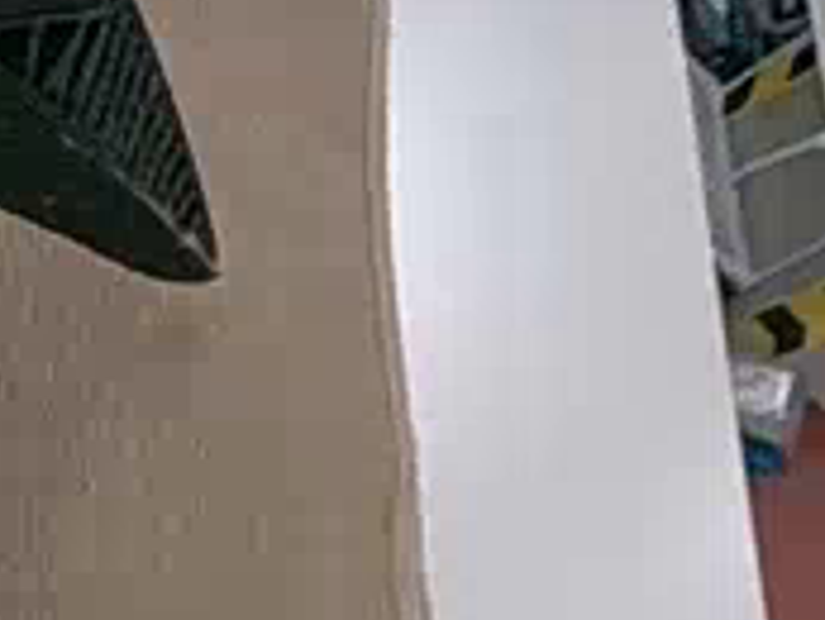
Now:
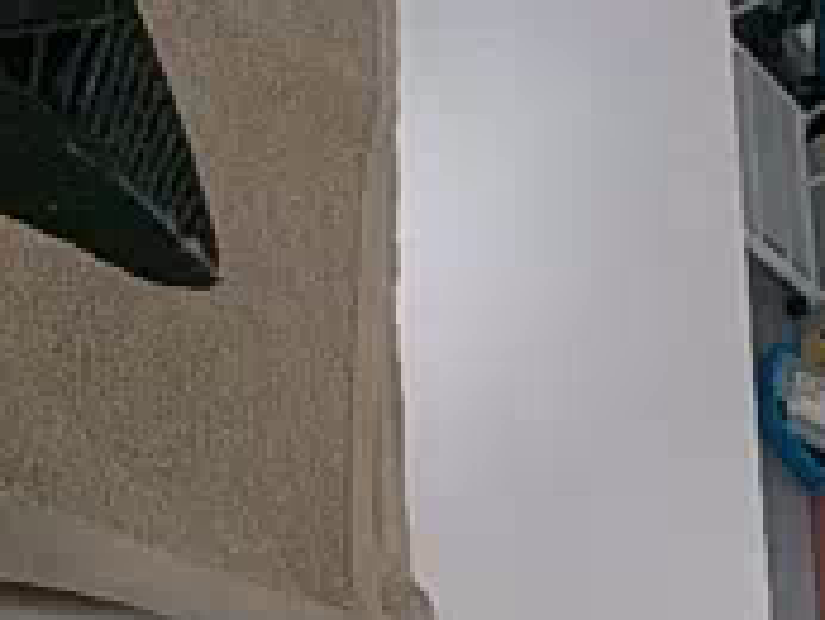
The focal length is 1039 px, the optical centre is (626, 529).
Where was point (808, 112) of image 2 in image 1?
[724, 86]
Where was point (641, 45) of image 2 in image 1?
[623, 234]
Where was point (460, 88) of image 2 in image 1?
[465, 371]
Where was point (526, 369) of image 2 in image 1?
out of view
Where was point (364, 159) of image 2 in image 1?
[396, 529]
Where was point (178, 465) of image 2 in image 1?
out of view
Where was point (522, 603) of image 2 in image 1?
out of view
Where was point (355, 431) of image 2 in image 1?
out of view
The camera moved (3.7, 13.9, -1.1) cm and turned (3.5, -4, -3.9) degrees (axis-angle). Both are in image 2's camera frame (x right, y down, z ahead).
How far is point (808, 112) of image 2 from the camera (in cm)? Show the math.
Same point in image 1: (724, 86)
Lens distortion: small
Corrected for the turn = (724, 86) rotated by (-3.5, 4, 3.9) degrees = (822, 165)
Disparity in y = 165 − 112 = 53 px
Pixels from centre = 165 − 529 = -364 px
Depth = (focal length × move down − pixels from centre × move ahead) ÷ disparity = (1039 × 13.9 − (-364) × (-1.1)) ÷ 53 = (14442.1 − 400.4) ÷ 53 = 14041.7 ÷ 53 = 264.9 cm
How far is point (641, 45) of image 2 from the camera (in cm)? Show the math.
Same point in image 1: (623, 234)
Lens distortion: small
Corrected for the turn = (623, 234) rotated by (-3.5, 4, 3.9) degrees = (713, 304)
Disparity in y = 304 − 45 = 259 px
Pixels from centre = 304 − 529 = -225 px
Depth = (focal length × move down − pixels from centre × move ahead) ÷ disparity = (1039 × 13.9 − (-225) × (-1.1)) ÷ 259 = (14442.1 − 247.5) ÷ 259 = 14194.6 ÷ 259 = 54.8 cm
